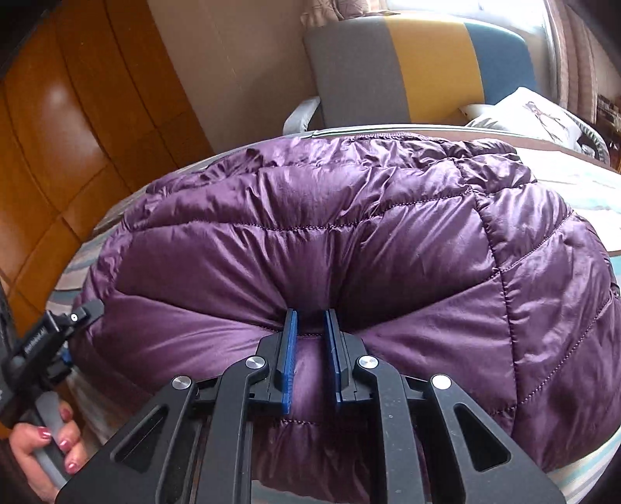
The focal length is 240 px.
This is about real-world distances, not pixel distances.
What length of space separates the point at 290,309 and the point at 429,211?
95 mm

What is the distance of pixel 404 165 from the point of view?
0.527ft

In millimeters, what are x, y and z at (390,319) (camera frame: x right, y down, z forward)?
(41, 32, 119)

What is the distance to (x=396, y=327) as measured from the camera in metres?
0.11

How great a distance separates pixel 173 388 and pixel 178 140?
1648 mm

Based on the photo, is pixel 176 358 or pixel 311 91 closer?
pixel 176 358

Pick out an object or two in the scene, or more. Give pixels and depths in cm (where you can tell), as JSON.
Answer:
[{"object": "purple puffy jacket", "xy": [349, 240], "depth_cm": 12.9}, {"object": "white cushion", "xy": [540, 116]}]

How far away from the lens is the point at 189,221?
160 mm

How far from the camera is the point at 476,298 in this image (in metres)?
0.10

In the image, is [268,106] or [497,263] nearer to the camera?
[497,263]

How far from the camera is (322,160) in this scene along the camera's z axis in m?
0.18

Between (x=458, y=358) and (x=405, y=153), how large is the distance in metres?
0.15

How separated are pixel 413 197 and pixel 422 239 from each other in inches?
1.26

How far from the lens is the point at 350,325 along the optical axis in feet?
0.42

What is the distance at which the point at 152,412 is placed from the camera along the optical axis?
0.164 feet

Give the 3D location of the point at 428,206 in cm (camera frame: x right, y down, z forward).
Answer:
(6.8, -3.0, 12.7)

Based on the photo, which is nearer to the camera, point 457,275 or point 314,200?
point 457,275

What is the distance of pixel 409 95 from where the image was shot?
0.79 meters
